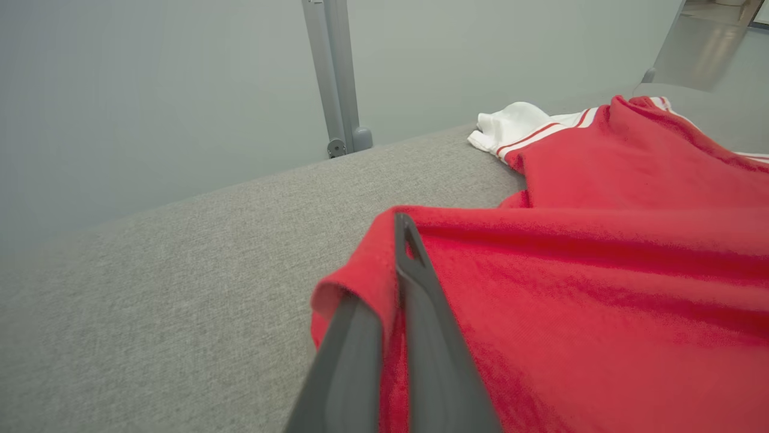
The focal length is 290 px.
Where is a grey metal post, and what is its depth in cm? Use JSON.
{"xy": [337, 78], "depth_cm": 53.2}
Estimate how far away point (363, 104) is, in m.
0.581
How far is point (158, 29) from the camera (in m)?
0.380
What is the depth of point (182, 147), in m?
0.470
